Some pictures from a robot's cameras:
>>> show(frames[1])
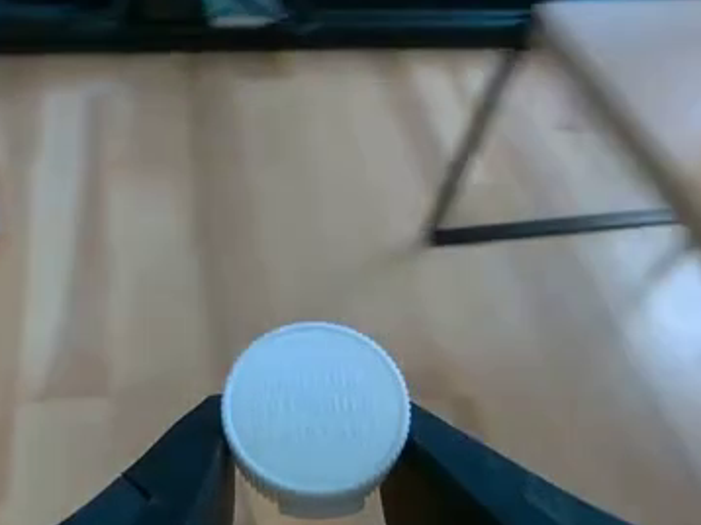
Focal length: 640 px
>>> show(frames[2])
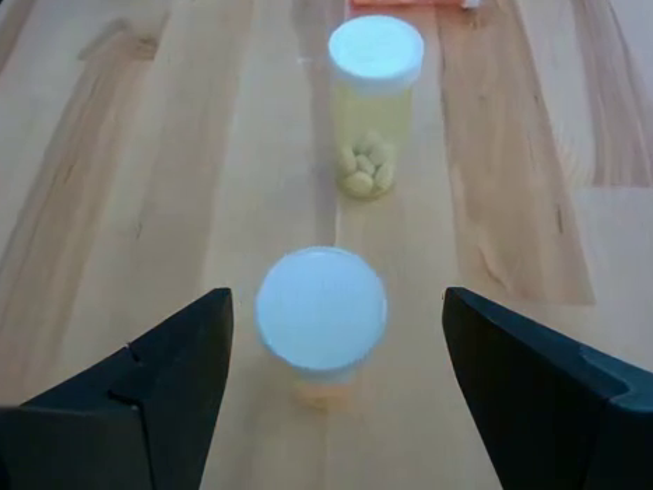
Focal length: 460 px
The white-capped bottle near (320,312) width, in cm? Roughly 2.7 cm
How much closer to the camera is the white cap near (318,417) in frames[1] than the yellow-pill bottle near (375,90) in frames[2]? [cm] 4.0 cm
